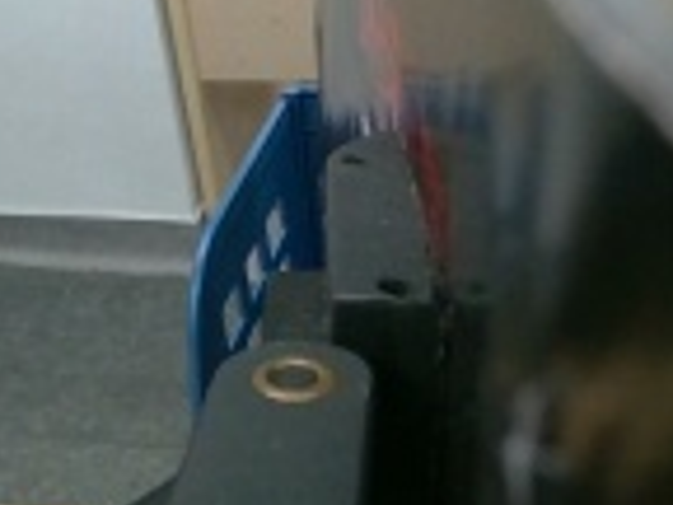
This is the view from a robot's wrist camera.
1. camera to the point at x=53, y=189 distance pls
The point at x=53, y=189 sits about 66.9 inches away.
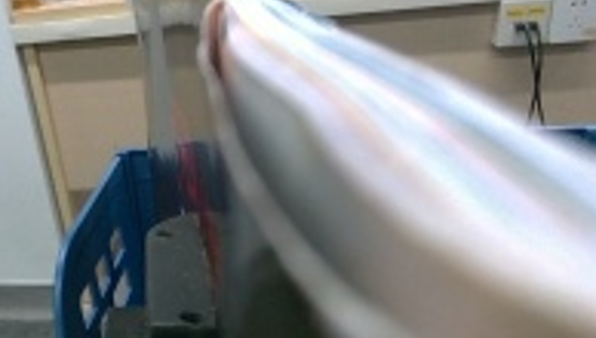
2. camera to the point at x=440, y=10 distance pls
The point at x=440, y=10 sits about 51.9 inches away.
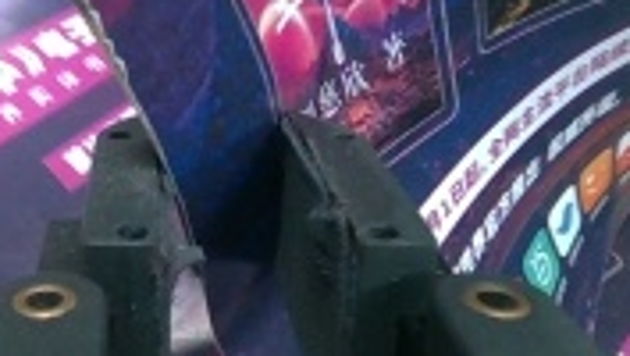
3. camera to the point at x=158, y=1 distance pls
The point at x=158, y=1 sits about 3.1 inches away.
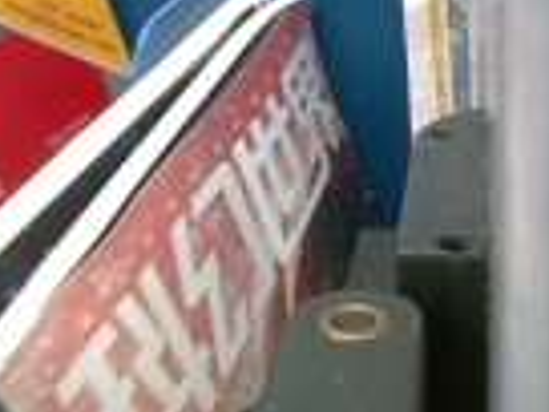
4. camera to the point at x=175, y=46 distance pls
The point at x=175, y=46 sits about 10.5 inches away.
